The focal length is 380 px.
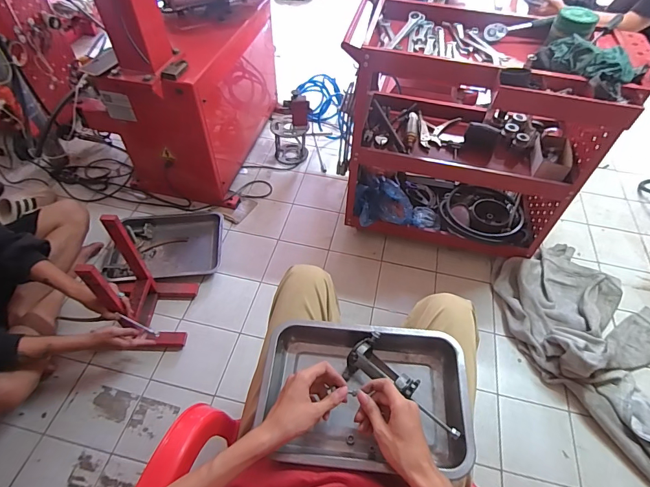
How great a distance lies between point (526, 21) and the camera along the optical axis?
1147 millimetres

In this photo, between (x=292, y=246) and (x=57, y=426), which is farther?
(x=292, y=246)

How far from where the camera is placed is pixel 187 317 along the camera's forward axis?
4.354 feet

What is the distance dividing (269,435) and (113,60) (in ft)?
4.605

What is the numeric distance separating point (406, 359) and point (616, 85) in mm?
811

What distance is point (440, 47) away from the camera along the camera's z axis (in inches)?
43.67

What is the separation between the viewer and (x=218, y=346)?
1.262 metres

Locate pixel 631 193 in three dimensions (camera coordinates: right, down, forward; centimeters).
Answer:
(152.3, -24.7, 190.2)

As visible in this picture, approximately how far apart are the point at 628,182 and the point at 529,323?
1211mm

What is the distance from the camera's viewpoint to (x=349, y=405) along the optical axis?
2.126ft

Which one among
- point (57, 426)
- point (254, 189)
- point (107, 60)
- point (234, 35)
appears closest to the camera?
point (57, 426)

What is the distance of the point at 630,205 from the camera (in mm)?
1837

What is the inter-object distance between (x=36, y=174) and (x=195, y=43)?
1169mm

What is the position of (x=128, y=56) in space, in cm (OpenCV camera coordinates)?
(-62.3, -59.2, 121.3)

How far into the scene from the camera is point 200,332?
129.3 centimetres

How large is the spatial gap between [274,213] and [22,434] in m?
1.124

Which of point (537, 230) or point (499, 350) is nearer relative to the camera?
point (499, 350)

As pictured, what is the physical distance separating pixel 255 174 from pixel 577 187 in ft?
4.311

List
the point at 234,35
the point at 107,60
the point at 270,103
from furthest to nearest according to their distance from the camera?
1. the point at 270,103
2. the point at 234,35
3. the point at 107,60

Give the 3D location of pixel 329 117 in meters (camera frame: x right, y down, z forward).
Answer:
(0.023, -0.713, 2.163)

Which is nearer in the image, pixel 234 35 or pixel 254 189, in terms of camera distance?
pixel 234 35

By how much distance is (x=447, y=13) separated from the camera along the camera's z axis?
1.199 meters

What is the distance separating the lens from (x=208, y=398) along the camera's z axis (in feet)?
3.839
